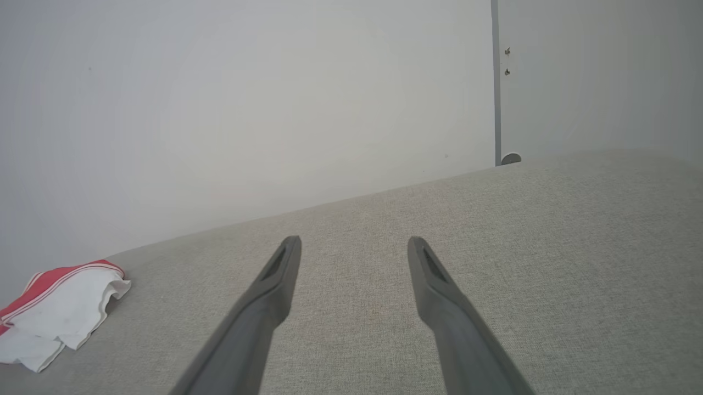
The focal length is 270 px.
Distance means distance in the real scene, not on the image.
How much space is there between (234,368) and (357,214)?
1.088 feet

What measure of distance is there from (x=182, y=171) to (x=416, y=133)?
0.565 metres

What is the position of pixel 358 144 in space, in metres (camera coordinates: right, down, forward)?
(0.016, -0.115, 0.601)

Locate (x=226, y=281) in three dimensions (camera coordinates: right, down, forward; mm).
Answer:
(-156, 107, 341)

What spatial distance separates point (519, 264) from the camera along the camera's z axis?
24.4 cm

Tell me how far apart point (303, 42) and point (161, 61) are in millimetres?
304

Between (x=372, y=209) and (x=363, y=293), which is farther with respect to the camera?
(x=372, y=209)

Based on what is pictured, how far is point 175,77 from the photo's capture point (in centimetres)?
56.6

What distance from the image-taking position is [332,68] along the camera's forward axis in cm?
53.6

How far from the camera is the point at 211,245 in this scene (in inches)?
17.49

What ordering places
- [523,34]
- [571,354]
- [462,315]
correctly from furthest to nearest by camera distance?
1. [523,34]
2. [571,354]
3. [462,315]

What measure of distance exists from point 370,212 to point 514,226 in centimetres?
17.7

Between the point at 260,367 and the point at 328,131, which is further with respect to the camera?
the point at 328,131

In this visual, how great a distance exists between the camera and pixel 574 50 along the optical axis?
0.498 meters

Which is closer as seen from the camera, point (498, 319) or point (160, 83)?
point (498, 319)

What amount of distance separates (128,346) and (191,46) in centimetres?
53.1

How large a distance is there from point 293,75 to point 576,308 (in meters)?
0.555

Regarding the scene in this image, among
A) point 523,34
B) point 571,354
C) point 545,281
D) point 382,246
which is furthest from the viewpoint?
point 523,34

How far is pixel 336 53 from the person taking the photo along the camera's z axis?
52.3 cm

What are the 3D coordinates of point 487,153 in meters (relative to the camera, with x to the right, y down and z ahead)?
(0.295, -0.093, 0.588)

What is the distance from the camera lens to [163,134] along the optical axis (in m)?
0.628

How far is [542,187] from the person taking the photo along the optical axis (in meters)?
0.333

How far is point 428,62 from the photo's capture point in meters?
0.518
